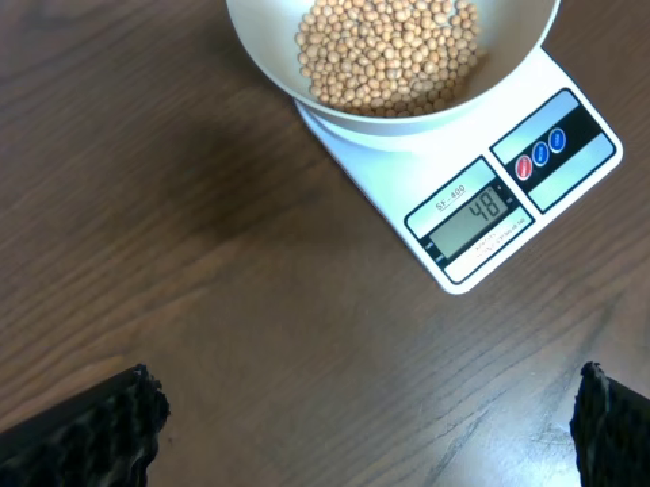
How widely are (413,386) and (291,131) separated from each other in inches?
7.72

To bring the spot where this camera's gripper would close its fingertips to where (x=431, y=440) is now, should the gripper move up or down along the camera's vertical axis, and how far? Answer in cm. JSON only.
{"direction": "down", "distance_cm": 9.5}

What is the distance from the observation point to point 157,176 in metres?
0.329

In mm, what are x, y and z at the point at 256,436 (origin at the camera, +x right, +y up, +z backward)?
(-44, -127, -295)

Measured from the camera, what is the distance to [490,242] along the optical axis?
0.907 ft

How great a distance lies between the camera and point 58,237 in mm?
332

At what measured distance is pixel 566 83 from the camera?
0.276m

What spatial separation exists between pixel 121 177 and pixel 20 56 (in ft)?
0.426

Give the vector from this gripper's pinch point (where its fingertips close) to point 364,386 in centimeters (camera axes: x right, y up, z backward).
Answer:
(1.8, -6.1, -19.5)

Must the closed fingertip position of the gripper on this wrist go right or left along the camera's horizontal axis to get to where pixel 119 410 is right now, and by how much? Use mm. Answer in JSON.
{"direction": "left", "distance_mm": 48}

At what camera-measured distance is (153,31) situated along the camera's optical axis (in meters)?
0.347

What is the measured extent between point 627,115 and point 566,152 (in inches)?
2.60

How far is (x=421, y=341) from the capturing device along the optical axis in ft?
0.948

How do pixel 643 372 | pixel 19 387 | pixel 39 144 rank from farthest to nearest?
1. pixel 39 144
2. pixel 19 387
3. pixel 643 372

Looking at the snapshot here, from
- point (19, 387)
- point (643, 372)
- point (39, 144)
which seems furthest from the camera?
point (39, 144)

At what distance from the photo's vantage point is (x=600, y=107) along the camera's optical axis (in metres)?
0.293

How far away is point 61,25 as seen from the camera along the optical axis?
14.08 inches

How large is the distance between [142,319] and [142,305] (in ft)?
0.033

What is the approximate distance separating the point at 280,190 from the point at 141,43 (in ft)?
0.522

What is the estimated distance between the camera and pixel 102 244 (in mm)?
327

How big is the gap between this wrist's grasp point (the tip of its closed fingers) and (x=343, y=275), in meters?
0.207

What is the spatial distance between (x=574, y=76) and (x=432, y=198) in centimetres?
14.6

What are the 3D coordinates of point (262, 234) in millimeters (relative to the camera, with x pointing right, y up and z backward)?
(-42, 6, -313)

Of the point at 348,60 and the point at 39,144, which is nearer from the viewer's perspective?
the point at 348,60

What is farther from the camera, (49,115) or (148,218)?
(49,115)

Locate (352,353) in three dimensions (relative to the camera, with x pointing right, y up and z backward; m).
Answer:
(0.019, -0.074, -0.294)

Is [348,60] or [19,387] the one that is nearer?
[348,60]
